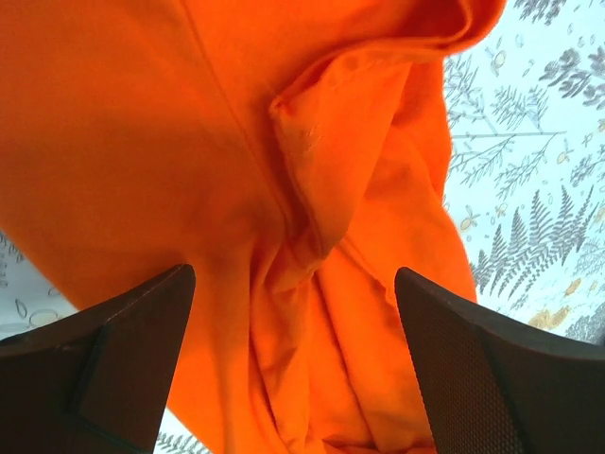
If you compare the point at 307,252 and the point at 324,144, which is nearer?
the point at 324,144

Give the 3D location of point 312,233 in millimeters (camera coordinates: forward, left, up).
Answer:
(153, -7, -1)

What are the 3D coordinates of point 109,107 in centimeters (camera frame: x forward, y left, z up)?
(11.9, 6.0, 4.0)

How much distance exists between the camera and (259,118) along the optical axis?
0.465 feet

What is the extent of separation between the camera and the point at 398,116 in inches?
6.51

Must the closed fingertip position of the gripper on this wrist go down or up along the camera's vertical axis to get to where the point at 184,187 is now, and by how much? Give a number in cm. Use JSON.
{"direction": "up", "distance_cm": 3.4}

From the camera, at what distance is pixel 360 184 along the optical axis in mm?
148

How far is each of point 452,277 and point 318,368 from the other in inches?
3.83

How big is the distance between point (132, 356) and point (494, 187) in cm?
22.8

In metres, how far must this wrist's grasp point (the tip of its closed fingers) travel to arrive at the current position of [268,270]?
0.02

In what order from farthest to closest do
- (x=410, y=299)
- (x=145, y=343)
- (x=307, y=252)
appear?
(x=307, y=252) → (x=410, y=299) → (x=145, y=343)

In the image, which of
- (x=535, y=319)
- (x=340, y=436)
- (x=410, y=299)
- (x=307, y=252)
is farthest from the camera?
(x=535, y=319)

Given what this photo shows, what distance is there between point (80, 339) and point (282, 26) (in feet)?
0.38

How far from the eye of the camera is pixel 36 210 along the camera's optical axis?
0.401 ft

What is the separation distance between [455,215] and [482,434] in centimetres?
17.0

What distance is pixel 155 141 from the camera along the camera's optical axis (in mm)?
129

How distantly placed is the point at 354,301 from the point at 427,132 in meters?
0.10

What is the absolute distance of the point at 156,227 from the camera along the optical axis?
0.14 m

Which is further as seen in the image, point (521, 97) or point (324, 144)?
point (521, 97)

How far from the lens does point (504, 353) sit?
0.235 feet

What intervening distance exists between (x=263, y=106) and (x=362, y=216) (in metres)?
0.07

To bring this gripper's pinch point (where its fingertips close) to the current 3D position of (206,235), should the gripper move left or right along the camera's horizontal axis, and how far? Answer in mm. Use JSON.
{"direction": "left", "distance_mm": 35}

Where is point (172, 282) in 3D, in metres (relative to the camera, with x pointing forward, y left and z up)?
(0.127, 0.042, -0.018)

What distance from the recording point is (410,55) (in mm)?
132

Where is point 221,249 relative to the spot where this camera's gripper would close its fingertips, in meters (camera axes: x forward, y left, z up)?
(0.007, 0.030, 0.010)

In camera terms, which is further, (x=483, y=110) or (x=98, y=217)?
(x=483, y=110)

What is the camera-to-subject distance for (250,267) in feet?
0.54
